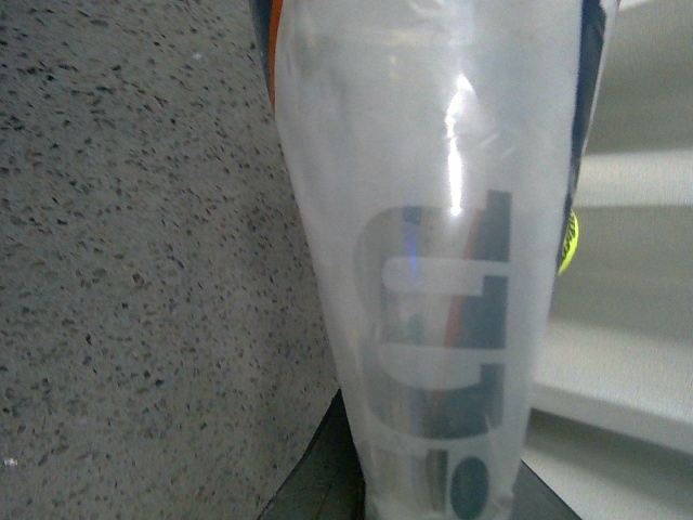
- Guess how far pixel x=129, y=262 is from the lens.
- Roughly 13.1 cm
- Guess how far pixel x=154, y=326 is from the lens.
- Roughly 13.8 cm
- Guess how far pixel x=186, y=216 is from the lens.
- Roughly 14.4 cm
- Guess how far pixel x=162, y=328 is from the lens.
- Roughly 14.0 cm
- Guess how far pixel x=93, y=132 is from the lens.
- Roughly 12.1 cm
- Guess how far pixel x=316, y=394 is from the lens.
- Roughly 19.7 cm
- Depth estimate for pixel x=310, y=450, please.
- Roughly 6.7 cm
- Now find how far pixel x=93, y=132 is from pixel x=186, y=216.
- Roughly 3.6 cm
